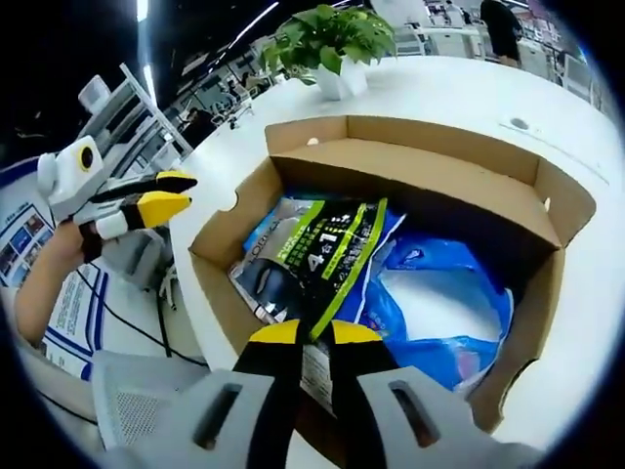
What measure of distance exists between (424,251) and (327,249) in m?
0.072

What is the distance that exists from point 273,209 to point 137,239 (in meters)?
2.117

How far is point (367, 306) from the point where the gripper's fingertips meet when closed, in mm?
27

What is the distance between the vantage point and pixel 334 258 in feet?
0.488

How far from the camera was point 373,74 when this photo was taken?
556 mm

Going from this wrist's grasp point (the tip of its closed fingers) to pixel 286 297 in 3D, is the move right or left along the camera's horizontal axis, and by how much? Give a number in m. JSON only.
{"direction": "left", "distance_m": 0.032}

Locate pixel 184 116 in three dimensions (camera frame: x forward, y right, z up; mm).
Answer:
(4610, -3901, 3455)

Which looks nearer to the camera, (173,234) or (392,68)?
(173,234)

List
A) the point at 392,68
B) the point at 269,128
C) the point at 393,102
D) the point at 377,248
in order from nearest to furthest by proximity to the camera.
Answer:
the point at 377,248
the point at 269,128
the point at 393,102
the point at 392,68

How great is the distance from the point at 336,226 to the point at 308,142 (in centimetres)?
16.4

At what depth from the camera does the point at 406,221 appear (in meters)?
0.147

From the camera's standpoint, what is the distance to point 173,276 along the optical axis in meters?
1.683

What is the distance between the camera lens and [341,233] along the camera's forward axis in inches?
6.19

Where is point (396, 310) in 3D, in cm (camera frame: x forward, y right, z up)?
(12.1, 5.5, -5.2)

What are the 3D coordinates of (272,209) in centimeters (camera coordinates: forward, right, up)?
(26.0, -5.2, 2.7)

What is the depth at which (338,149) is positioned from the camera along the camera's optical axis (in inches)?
9.46

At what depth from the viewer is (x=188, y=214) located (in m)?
0.519

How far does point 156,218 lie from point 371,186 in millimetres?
181

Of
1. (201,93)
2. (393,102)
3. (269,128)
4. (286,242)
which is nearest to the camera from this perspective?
(286,242)

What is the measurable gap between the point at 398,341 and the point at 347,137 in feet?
1.015

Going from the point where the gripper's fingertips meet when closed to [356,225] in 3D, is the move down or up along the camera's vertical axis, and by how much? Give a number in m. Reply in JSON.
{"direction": "up", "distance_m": 0.060}

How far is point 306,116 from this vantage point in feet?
1.723

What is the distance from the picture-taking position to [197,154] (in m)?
1.013

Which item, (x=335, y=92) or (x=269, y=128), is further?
(x=335, y=92)

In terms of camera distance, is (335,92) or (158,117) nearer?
(335,92)

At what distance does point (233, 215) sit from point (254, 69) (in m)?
6.738

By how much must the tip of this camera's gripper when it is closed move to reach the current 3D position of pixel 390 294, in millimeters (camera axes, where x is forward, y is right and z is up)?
(3, 42, 11)
